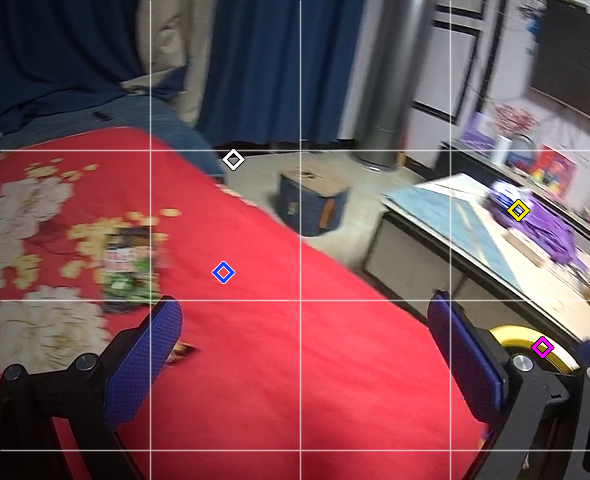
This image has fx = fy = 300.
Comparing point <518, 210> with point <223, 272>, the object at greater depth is point <518, 210>.
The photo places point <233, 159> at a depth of 1.94 m.
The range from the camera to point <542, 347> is 0.32 m.
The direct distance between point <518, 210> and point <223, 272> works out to 0.99 m.
